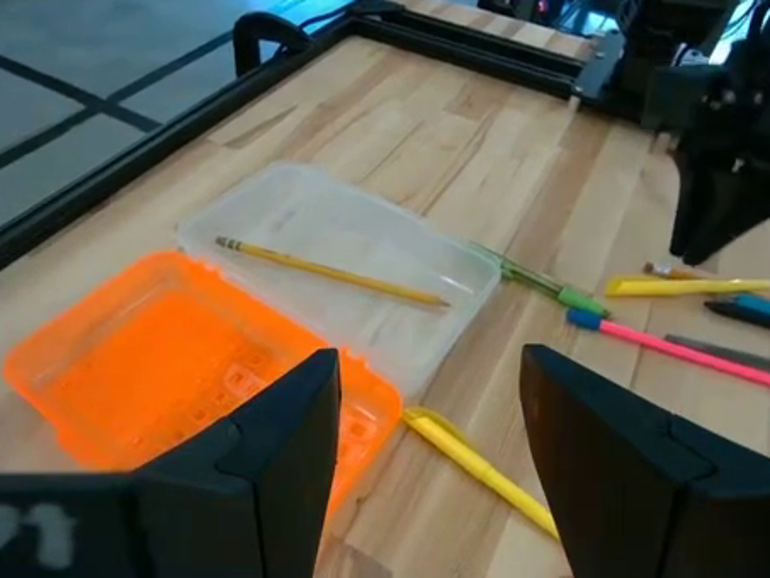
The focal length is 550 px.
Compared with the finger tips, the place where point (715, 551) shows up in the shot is lower.
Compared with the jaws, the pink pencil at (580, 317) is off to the right.
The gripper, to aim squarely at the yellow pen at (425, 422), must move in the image down.
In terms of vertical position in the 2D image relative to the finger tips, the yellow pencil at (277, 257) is further up.
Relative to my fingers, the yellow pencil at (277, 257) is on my left.
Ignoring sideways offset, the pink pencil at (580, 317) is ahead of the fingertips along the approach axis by 0.284 meters.
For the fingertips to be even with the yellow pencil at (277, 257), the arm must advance 0.316 meters.
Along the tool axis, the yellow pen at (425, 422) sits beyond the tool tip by 0.196 meters.
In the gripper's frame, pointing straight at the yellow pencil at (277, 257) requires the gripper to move down.
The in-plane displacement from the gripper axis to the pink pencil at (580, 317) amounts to 0.135 meters right and 0.114 meters down.
